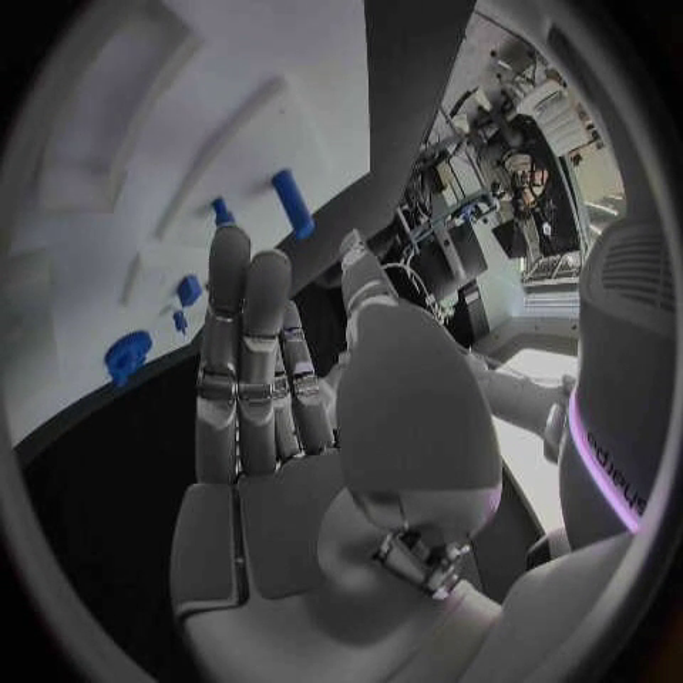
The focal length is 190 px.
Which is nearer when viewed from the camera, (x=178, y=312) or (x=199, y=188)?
(x=199, y=188)

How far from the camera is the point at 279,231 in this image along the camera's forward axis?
21.2 centimetres

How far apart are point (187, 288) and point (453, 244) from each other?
1262 mm

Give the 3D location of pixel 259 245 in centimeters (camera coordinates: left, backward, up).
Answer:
(9.2, -20.9, 9.2)

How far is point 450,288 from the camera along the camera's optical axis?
3.637ft

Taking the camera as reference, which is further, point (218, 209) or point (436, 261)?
point (436, 261)

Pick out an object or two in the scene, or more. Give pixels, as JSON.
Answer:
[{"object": "board", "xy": [115, 172]}]

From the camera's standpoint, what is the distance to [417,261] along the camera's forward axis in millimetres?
1137

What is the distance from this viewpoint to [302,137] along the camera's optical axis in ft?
0.343

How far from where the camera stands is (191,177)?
76 mm

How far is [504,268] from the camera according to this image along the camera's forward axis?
236.2 centimetres

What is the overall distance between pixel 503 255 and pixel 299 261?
355.0 centimetres

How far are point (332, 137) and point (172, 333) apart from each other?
0.288 meters

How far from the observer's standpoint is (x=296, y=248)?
0.304 m

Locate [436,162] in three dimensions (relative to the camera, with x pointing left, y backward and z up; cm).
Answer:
(-62.4, -90.3, 89.0)

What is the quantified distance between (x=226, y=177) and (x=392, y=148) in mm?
186

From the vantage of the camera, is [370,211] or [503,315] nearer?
[370,211]

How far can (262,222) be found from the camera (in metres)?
0.171
